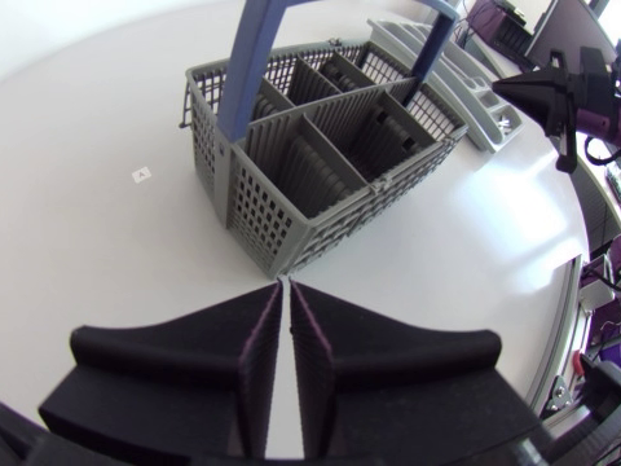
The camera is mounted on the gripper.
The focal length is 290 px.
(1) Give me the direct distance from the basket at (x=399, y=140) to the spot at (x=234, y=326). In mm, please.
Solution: 241 mm
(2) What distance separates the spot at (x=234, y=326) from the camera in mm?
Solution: 59 mm
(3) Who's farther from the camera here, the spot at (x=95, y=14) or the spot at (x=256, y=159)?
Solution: the spot at (x=95, y=14)
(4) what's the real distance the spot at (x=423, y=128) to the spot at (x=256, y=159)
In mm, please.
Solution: 149 mm
